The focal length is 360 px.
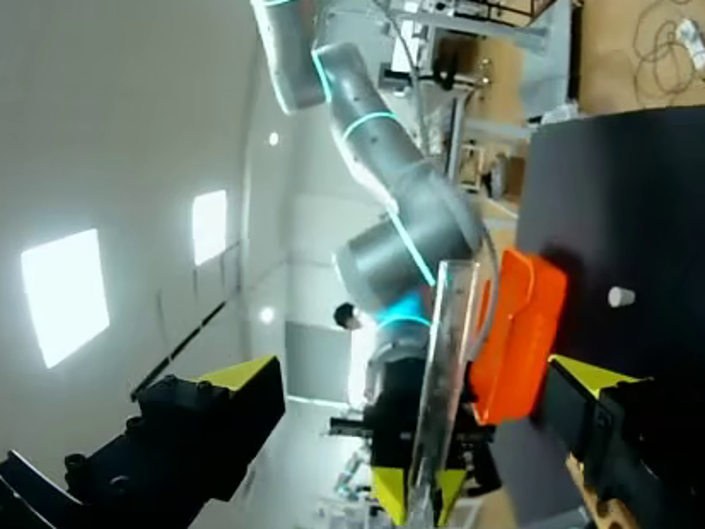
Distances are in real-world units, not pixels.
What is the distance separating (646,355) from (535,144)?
48.9 centimetres

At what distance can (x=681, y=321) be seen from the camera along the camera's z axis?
23.0cm

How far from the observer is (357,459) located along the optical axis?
264.7 centimetres

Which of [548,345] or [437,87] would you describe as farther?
[437,87]

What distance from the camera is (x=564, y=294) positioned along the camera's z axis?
0.476 metres

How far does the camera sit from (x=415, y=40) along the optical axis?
14.781ft

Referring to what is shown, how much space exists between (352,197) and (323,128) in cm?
112.2

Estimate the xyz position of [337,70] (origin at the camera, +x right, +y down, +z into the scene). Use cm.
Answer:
(-3.3, -30.6, 52.1)

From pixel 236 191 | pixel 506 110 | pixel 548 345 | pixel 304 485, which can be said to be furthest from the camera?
pixel 304 485

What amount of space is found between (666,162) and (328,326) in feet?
19.412

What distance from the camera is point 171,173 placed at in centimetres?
246.7

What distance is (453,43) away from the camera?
14.594ft

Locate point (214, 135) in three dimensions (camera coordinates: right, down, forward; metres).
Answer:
(-1.309, -1.136, 3.024)

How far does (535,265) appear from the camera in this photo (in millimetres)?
481

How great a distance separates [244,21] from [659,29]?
3.491 meters

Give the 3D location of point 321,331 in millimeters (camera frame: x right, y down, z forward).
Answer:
(-532, 1139, 6063)

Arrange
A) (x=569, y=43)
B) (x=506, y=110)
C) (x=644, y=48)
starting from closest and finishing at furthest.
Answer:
1. (x=644, y=48)
2. (x=569, y=43)
3. (x=506, y=110)

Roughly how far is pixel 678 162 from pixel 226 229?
3799mm

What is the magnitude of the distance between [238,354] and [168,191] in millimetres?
2365

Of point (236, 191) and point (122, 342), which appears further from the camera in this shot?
point (236, 191)

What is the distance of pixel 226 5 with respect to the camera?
250.0cm

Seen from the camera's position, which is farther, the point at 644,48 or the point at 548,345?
the point at 644,48

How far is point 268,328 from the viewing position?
510.1 centimetres
